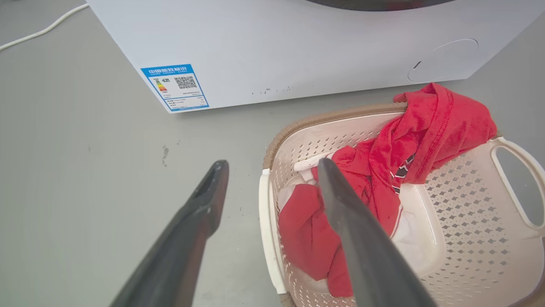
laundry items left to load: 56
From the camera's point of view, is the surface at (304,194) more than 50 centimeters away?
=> Nope
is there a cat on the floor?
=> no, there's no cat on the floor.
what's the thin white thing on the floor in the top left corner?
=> a white cord or cable
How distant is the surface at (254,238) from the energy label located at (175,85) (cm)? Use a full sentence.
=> The distance of the energy label located at (175,85) from the surface at (254,238) is about 27.4 centimeters.
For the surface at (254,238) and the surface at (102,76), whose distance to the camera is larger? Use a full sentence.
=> Between the surface at (254,238) and the surface at (102,76), the object deeper in the scene is the surface at (102,76).
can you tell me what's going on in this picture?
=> a gripper with two dark fingers is reaching over a plastic laundry basket with red fabric in it. the basket sits on a grey floor in front of a white appliance with a blue and white sticker on it.
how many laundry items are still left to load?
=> there are 56 laundry items left to load.
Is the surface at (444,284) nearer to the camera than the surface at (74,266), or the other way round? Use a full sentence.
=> Between the surface at (444,284) and the surface at (74,266), the nearer to the camera turns out to be the surface at (444,284).
